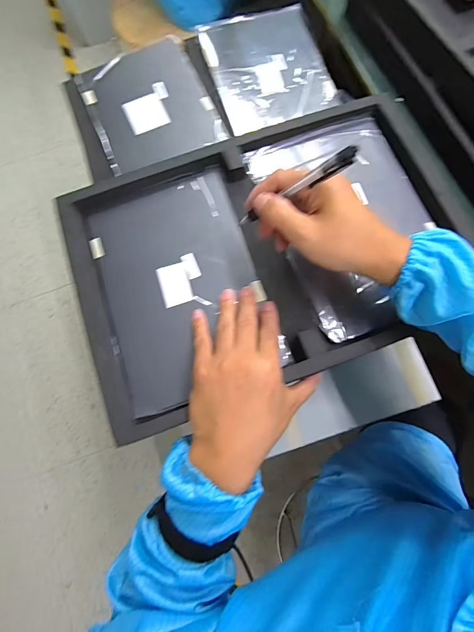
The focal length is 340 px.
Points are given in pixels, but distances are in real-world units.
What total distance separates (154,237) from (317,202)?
20.0 centimetres

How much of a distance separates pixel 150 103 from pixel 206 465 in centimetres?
50.6

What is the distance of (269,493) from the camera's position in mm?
1024

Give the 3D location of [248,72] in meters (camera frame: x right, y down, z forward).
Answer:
(0.017, -0.374, 0.523)

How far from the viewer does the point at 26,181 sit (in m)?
1.293

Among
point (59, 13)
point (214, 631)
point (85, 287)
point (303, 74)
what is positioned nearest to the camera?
point (214, 631)

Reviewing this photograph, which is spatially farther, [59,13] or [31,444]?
[59,13]

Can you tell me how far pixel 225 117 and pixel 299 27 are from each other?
0.191 metres

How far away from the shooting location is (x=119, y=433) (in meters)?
0.331

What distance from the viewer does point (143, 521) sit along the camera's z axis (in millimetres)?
332

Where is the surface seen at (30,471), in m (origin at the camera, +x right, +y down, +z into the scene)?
(-0.633, 0.477, 1.039)

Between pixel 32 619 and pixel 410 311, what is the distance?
1305 millimetres

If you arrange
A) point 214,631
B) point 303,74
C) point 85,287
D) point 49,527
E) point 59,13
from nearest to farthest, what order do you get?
point 214,631
point 85,287
point 303,74
point 49,527
point 59,13

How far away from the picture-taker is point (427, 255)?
0.277m

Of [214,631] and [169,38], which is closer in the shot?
[214,631]

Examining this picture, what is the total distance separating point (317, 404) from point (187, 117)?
47.9cm

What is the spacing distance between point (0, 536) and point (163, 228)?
1140mm

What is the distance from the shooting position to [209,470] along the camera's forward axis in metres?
0.291

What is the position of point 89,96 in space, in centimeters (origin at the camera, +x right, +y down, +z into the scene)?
(-22.5, -33.4, 51.7)

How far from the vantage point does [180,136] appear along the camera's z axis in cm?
50.1

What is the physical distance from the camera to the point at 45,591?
0.971 meters

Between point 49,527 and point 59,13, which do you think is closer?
point 49,527

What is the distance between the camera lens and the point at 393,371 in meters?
0.533
